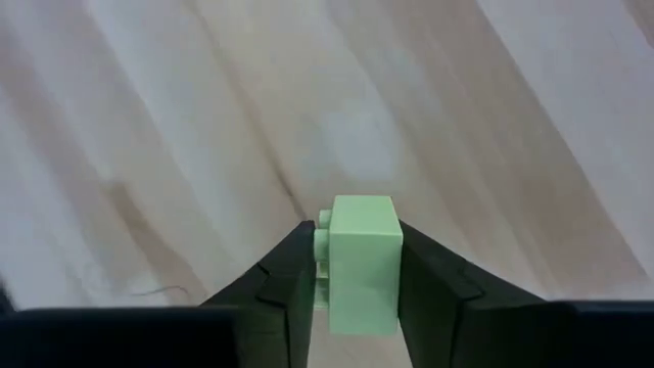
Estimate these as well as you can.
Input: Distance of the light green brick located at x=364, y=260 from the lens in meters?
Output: 0.09 meters
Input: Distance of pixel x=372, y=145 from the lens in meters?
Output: 0.13 meters
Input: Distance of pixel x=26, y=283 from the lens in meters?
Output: 0.20 meters
